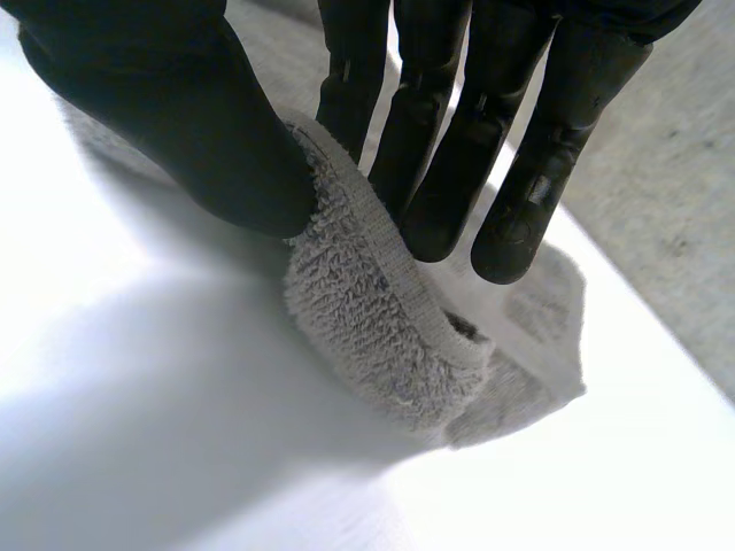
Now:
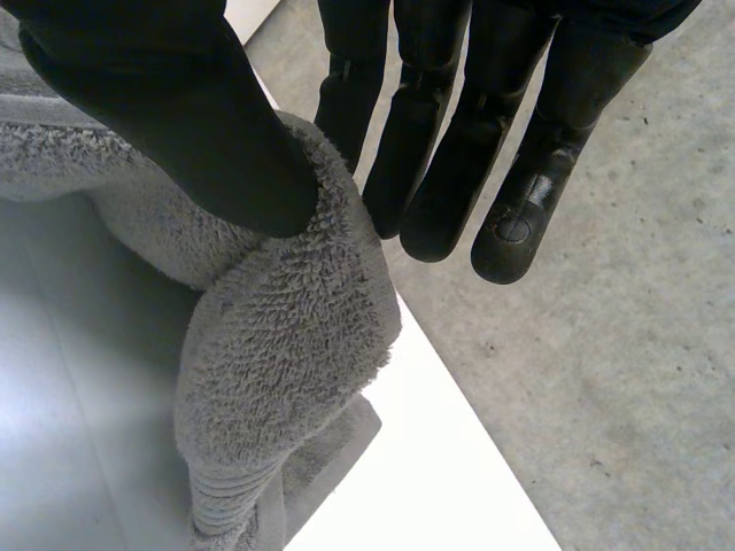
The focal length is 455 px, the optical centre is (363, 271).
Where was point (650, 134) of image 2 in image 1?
out of view
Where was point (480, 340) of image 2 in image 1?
[666, 236]
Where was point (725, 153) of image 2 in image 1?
out of view
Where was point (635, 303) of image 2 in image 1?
out of view
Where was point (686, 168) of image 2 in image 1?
out of view
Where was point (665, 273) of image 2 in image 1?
out of view
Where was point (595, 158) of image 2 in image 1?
out of view
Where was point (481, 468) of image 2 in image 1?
[683, 385]
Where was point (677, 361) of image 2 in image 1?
out of view
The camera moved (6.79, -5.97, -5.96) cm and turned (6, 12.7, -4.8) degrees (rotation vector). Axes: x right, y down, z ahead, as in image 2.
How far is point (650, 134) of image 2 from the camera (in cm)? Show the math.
Match in image 1: out of view, so can't triangulate
Depth ~ 59.4 cm
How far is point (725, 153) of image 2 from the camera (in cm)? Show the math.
Match in image 1: out of view, so can't triangulate
Depth ~ 55.5 cm
